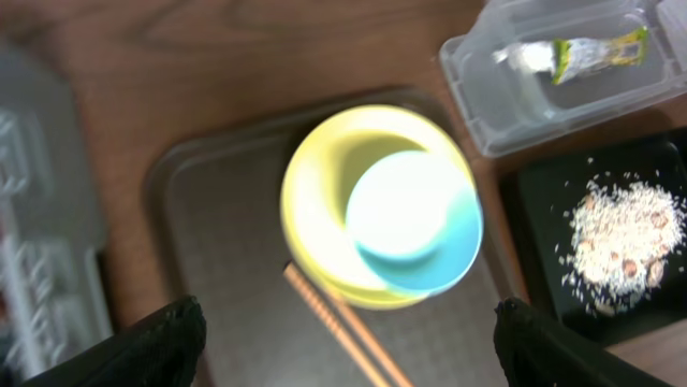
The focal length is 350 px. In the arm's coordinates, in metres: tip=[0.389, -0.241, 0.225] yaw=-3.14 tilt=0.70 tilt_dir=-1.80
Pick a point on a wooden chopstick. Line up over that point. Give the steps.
Wooden chopstick: at (308, 295)
Where the gripper would land: (296, 286)
Gap right in the image ≈ 0.011 m
Gap up in the image ≈ -0.008 m
Image right, in the arm's axes = (cos(yaw), sin(yaw)) = (cos(-3.14), sin(-3.14)) = (-1.000, -0.002)
Image up, in the arm's axes = (-sin(yaw), cos(yaw)) = (0.002, -1.000)
Move = gap right × image right + gap up × image up = 0.011 × (-1.000, -0.002) + (-0.008) × (0.002, -1.000) = (-0.011, 0.008) m
Goal = tip + move = (0.389, -0.241) + (-0.011, 0.008) = (0.378, -0.233) m
Length of the move = √((-0.011)² + 0.008²) = 0.014 m
Already lined up (within 0.02 m)? 0.014 < 0.02, so yes
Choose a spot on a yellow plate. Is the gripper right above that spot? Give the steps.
Yellow plate: at (373, 130)
Where the gripper would land: (296, 286)
Gap right in the image ≈ 0.067 m
Gap up in the image ≈ 0.148 m
Image right, in the arm's axes = (cos(yaw), sin(yaw)) = (cos(-3.14), sin(-3.14)) = (-1.000, -0.002)
Image up, in the arm's axes = (-sin(yaw), cos(yaw)) = (0.002, -1.000)
Move = gap right × image right + gap up × image up = 0.067 × (-1.000, -0.002) + 0.148 × (0.002, -1.000) = (-0.067, -0.148) m
Goal = tip + move = (0.389, -0.241) + (-0.067, -0.148) = (0.322, -0.389) m
Length of the move = √((-0.067)² + (-0.148)²) = 0.162 m
Lined up (within 0.02 m)? 0.162 ≥ 0.02, so no
